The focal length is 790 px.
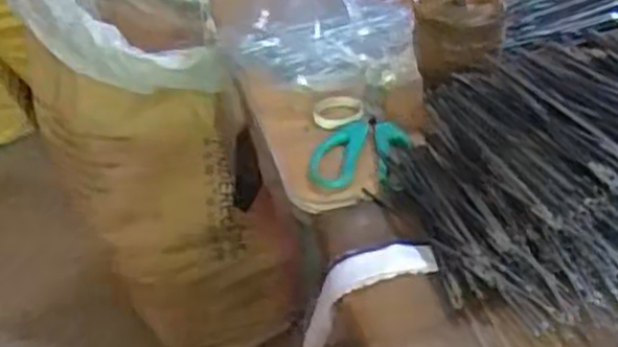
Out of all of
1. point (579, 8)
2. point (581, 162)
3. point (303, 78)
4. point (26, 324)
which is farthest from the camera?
point (26, 324)

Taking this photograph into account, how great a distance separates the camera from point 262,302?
128.4 cm

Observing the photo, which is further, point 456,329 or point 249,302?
point 249,302

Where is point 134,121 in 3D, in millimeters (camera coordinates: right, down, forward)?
(-224, -69, 1097)

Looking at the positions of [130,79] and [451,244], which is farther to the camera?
[130,79]

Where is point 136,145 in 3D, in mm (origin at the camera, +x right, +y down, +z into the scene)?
(-226, -38, 1119)

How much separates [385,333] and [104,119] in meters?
0.67

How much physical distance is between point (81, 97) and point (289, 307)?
0.45 metres

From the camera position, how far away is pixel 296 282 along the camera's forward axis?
4.136 ft

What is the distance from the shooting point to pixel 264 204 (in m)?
1.18

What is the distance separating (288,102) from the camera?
784mm

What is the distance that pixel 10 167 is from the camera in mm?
1711

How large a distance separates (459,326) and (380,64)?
30.7 cm

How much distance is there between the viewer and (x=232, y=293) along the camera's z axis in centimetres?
128.1

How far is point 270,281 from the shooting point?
4.150ft

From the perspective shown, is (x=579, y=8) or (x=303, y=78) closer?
(x=303, y=78)

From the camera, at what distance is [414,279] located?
585mm

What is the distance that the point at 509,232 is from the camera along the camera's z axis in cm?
54.8

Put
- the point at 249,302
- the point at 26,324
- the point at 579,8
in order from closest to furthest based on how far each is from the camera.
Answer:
1. the point at 579,8
2. the point at 249,302
3. the point at 26,324

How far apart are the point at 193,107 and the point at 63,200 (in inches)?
23.37

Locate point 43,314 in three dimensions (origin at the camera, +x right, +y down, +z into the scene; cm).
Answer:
(-43.2, 23.3, 142.2)

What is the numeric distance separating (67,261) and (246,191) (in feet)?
1.47

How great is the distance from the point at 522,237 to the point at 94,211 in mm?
813
